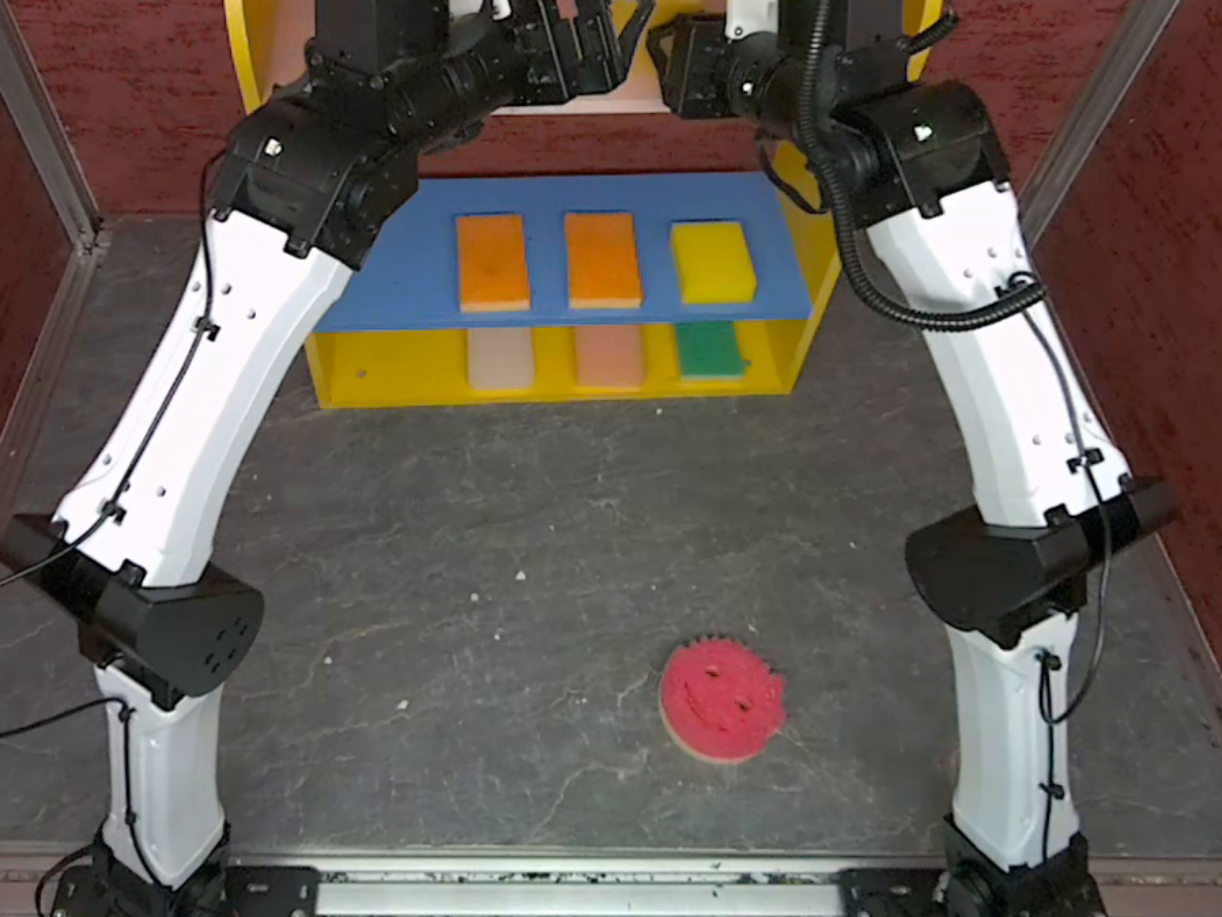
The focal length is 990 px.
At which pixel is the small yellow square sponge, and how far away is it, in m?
(708, 268), 0.971 m
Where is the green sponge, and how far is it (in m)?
(708, 346), 1.079 m
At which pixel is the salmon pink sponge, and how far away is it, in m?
(608, 355), 1.059 m
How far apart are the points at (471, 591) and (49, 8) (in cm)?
74.8
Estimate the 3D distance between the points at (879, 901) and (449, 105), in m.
0.68
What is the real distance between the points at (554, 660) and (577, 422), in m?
0.26
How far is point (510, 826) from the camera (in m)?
0.80
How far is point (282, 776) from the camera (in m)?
0.82
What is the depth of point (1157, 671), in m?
0.89
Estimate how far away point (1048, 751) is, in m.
0.61
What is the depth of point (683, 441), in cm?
104.3
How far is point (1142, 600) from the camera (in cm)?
93.5
